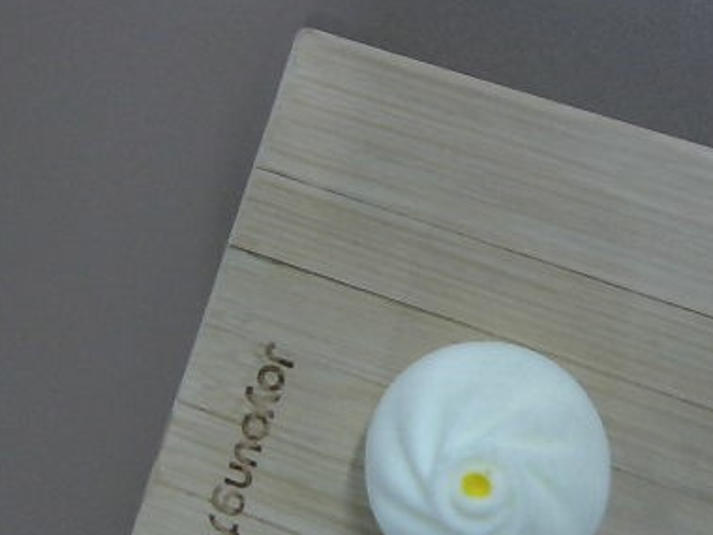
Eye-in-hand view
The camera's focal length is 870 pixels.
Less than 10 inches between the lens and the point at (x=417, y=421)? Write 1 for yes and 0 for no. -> 1
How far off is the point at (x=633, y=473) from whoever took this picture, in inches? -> 8.7
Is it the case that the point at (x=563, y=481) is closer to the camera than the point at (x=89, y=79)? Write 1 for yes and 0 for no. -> 1
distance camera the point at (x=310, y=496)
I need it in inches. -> 9.4
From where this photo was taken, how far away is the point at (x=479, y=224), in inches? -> 9.0
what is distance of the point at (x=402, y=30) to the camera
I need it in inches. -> 9.9
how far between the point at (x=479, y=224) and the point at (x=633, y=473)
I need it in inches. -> 3.0
